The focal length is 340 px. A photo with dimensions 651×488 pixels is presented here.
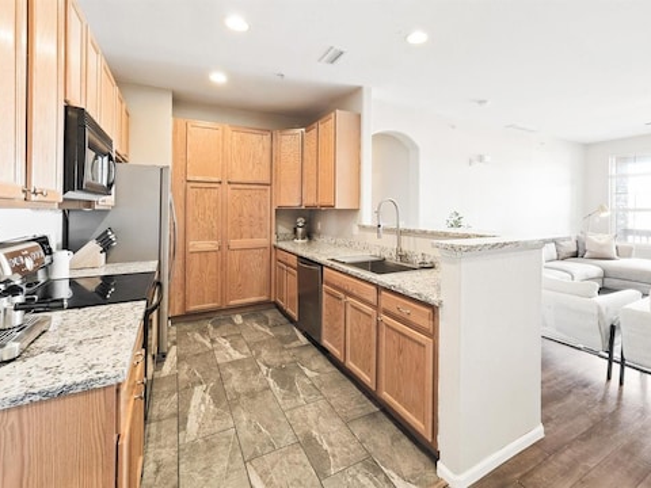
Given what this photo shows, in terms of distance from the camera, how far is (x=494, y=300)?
172 cm

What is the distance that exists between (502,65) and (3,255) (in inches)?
154

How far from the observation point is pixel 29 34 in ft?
4.36

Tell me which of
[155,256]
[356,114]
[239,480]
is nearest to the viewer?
[239,480]

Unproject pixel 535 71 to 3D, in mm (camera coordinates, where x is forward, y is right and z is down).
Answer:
(3344, 2165, -1778)

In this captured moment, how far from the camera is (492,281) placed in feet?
5.61

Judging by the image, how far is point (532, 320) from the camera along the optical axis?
1.89m

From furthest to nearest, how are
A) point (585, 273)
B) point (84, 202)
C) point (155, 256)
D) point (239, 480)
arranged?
point (585, 273) → point (155, 256) → point (84, 202) → point (239, 480)

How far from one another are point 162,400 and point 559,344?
355 cm

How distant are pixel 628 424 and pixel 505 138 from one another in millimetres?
4983

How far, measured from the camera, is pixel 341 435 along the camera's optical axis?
203 cm

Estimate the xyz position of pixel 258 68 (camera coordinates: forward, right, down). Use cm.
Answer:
(339, -64, -172)

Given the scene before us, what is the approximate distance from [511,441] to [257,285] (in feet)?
10.8

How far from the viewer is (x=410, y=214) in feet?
16.7

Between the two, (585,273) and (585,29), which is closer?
(585,29)

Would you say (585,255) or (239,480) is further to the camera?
(585,255)

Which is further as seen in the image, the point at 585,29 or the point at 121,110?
the point at 121,110

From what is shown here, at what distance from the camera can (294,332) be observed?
3.71m

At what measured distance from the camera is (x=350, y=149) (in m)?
3.82

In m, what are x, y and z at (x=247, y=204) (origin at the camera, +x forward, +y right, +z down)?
(4.38, -0.96, -0.50)

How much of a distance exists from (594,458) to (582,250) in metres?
5.04

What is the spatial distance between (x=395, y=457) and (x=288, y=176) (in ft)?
11.2

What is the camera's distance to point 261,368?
9.57ft
